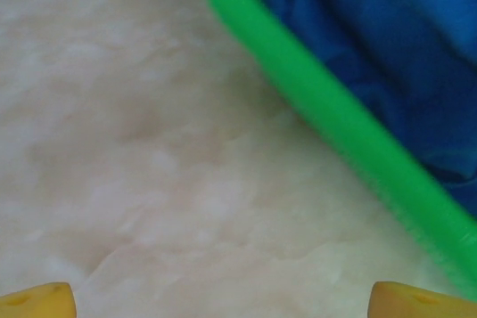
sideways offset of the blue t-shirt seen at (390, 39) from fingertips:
8 cm to the right
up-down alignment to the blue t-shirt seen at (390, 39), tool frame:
6 cm up
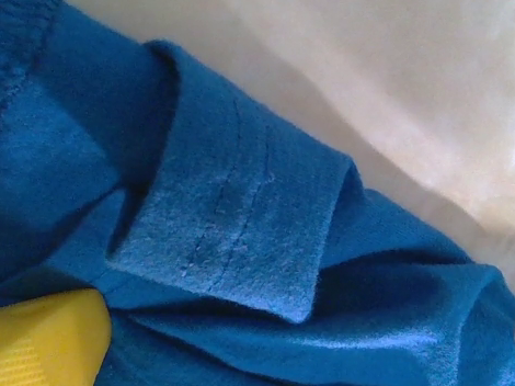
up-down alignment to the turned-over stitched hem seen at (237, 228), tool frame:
3 cm up
